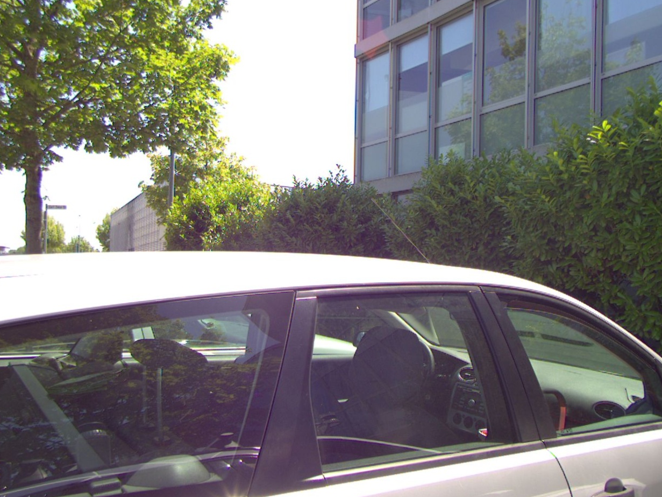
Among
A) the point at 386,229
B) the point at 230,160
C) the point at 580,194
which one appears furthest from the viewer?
the point at 230,160

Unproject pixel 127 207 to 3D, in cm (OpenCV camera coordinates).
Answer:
(-2340, -459, 5911)

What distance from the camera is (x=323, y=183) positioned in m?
9.14

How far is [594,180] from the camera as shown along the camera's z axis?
5345mm

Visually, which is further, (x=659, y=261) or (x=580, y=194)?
(x=580, y=194)

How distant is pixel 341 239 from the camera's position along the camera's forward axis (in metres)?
8.97

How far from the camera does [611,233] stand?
16.8ft

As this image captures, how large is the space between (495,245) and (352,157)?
25.8 ft

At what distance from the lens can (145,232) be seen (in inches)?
1976

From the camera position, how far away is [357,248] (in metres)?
9.21

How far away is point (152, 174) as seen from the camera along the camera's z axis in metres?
20.1

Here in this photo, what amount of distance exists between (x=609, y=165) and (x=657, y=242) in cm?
81

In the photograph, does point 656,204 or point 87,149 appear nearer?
point 656,204

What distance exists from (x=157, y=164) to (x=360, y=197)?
1192 centimetres

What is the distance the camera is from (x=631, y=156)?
5.10 metres

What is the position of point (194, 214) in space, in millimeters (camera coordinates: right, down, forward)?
(-3364, -802, 12778)

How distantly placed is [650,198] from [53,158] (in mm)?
8896

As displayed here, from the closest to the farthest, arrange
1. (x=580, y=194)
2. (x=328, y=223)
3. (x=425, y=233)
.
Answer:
(x=580, y=194) → (x=425, y=233) → (x=328, y=223)

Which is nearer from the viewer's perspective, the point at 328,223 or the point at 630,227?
the point at 630,227

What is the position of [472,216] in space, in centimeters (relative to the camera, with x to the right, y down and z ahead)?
(186, -41, 726)

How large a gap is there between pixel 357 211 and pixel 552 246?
4307mm

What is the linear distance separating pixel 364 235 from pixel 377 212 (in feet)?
1.99

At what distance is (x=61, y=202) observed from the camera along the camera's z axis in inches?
668
